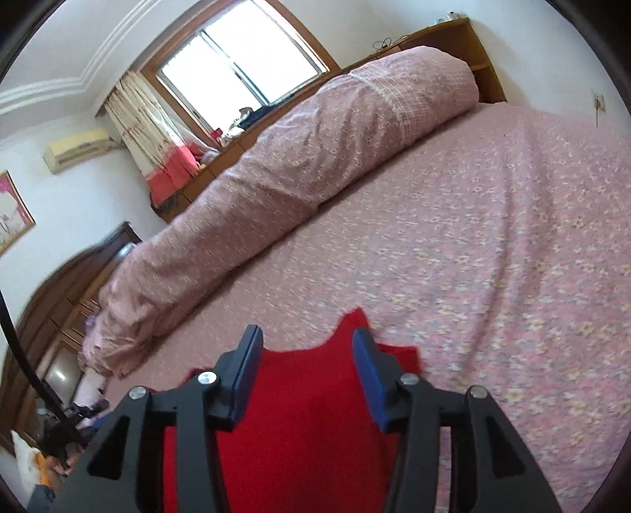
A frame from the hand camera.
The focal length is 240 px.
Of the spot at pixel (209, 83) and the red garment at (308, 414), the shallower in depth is the red garment at (308, 414).
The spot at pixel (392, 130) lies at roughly 340 mm from the camera.
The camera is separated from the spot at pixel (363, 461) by 112 mm.
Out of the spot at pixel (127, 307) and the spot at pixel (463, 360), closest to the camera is the spot at pixel (463, 360).
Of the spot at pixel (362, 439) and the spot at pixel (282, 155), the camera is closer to the spot at pixel (362, 439).
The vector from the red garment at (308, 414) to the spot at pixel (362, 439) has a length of 51 mm.
